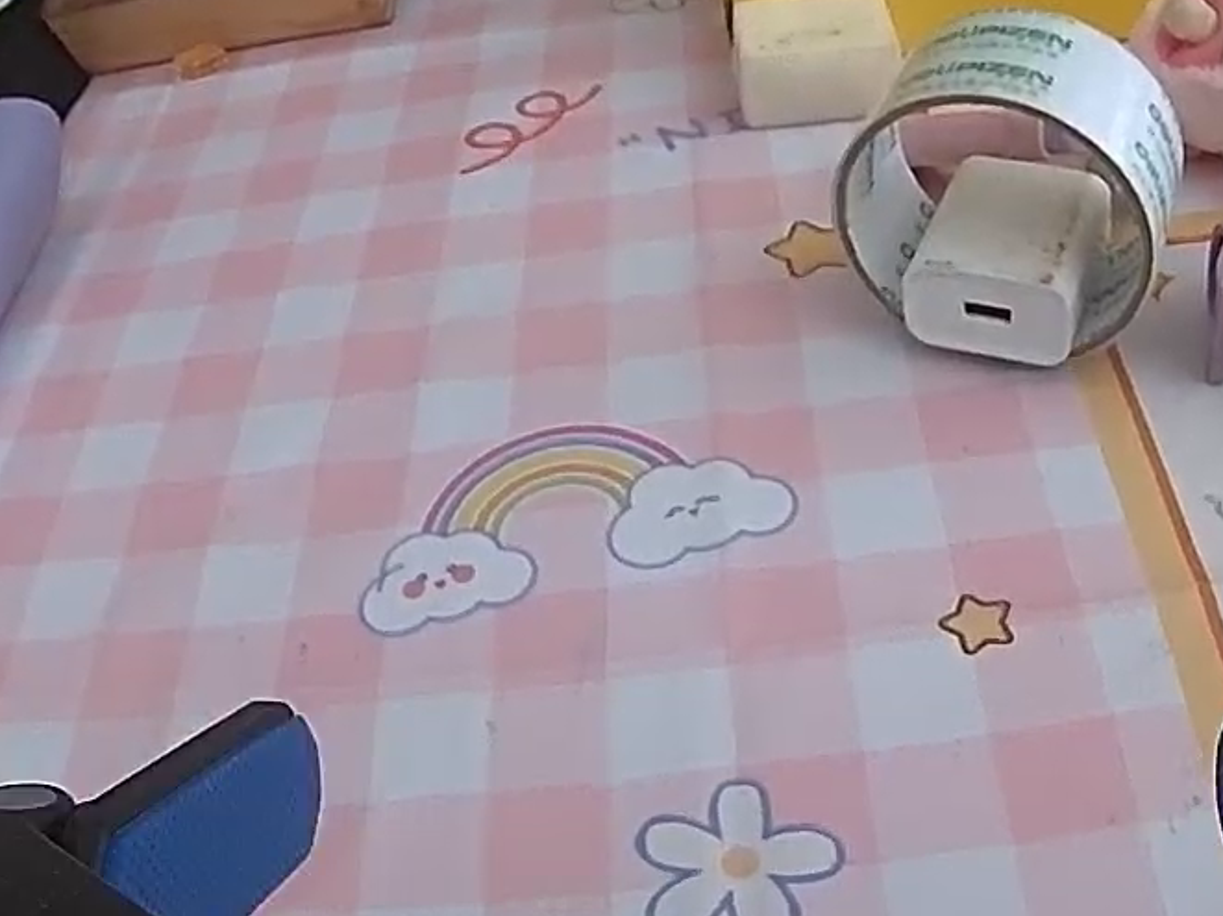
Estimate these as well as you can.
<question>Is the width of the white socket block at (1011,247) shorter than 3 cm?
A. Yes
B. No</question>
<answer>B. No</answer>
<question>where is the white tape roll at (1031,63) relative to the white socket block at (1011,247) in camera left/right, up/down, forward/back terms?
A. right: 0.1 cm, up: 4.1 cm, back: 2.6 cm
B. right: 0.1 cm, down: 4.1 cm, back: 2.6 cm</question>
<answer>A. right: 0.1 cm, up: 4.1 cm, back: 2.6 cm</answer>
